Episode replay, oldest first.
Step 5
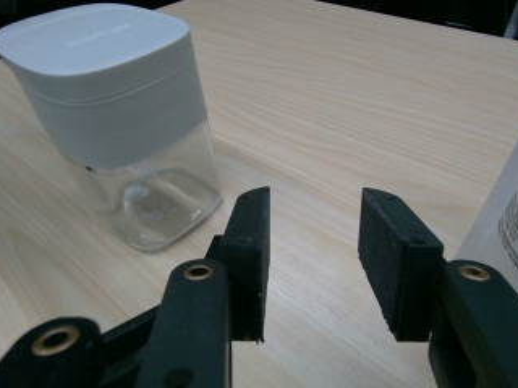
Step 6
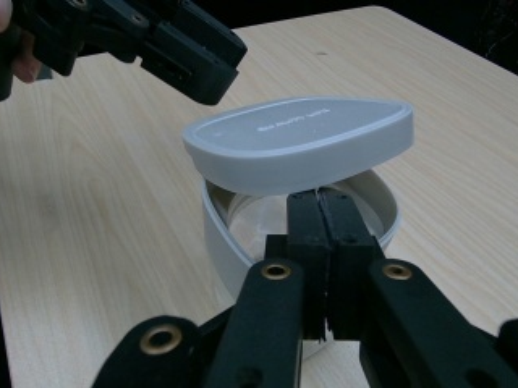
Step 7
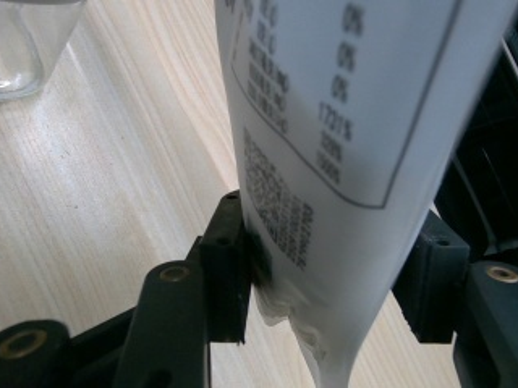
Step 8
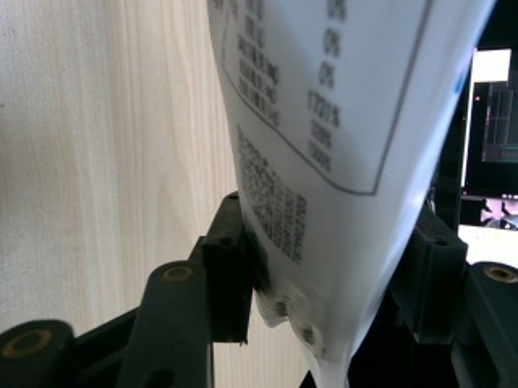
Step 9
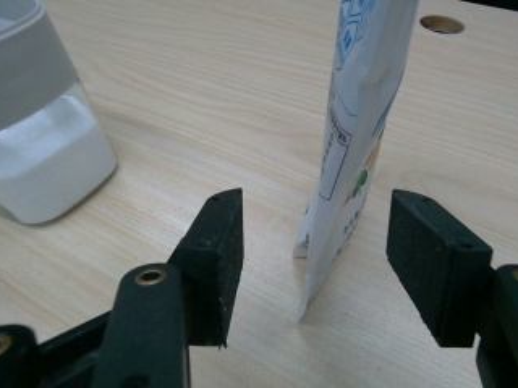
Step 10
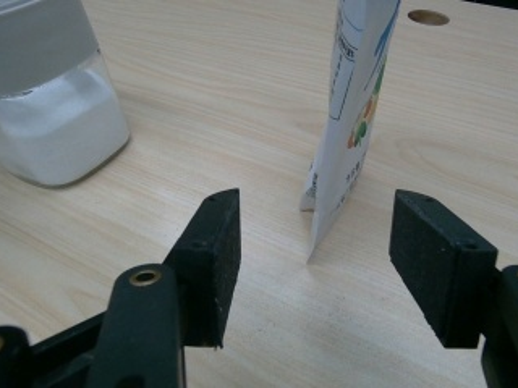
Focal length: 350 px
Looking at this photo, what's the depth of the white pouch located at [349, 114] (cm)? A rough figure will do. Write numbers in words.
thirteen centimetres
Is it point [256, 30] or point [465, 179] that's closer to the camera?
point [465, 179]
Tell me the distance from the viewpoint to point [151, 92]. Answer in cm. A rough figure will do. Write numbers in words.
thirty centimetres
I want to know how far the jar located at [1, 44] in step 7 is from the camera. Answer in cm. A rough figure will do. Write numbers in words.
seventeen centimetres
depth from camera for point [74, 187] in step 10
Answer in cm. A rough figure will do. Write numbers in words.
twenty-three centimetres
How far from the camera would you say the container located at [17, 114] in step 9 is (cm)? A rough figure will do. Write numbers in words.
seventeen centimetres
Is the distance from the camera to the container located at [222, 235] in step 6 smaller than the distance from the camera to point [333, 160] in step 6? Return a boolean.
false
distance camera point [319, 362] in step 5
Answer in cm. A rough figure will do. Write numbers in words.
sixteen centimetres
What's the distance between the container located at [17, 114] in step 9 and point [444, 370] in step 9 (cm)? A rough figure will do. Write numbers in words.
twenty-three centimetres
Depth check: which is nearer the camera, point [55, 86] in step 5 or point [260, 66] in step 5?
point [55, 86] in step 5
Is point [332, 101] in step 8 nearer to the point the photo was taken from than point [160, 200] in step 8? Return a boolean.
true
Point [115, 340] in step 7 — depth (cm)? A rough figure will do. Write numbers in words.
seven centimetres
